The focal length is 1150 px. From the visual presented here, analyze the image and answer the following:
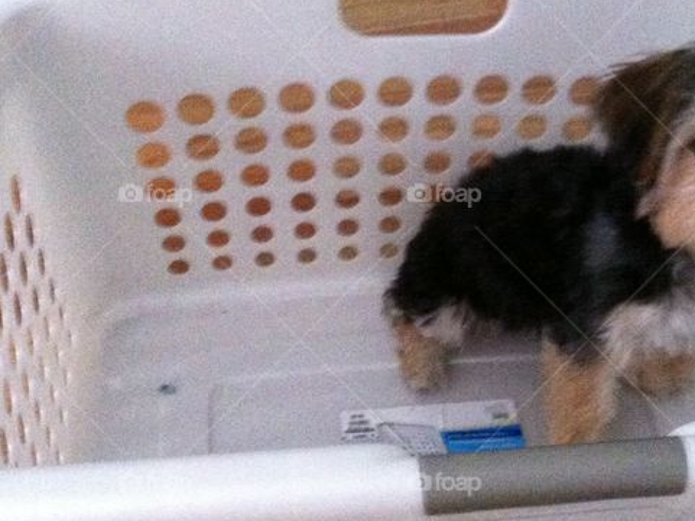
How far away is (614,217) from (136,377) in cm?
57

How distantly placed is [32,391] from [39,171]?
0.73ft

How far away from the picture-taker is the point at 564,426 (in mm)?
1146

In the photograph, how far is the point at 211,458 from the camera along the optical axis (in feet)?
2.28

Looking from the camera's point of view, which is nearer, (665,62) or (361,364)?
(665,62)

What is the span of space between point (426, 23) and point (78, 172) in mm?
656

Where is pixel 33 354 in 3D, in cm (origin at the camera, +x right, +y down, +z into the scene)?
(-29, 9, 109)

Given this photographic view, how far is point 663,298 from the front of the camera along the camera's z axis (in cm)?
104

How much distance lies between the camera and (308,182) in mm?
1256

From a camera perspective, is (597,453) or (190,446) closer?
(597,453)

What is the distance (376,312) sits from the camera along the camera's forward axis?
4.41 ft

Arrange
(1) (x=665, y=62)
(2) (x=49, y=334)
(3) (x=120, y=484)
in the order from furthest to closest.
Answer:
1. (2) (x=49, y=334)
2. (1) (x=665, y=62)
3. (3) (x=120, y=484)

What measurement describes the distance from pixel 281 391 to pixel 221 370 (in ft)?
0.24

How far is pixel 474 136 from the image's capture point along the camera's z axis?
123 cm

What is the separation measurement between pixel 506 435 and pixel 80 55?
23.0 inches

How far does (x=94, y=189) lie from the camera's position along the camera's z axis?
1.22 metres

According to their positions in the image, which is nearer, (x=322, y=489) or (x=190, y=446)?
(x=322, y=489)

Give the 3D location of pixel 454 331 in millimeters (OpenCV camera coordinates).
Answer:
(113, 74, 1207)

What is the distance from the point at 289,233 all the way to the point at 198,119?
163 mm

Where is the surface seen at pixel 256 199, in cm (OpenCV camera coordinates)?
(-10, -7, 130)

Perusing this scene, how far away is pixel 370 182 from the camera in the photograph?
127 cm

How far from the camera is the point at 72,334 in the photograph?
1.26 metres

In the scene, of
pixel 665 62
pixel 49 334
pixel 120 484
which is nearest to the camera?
pixel 120 484
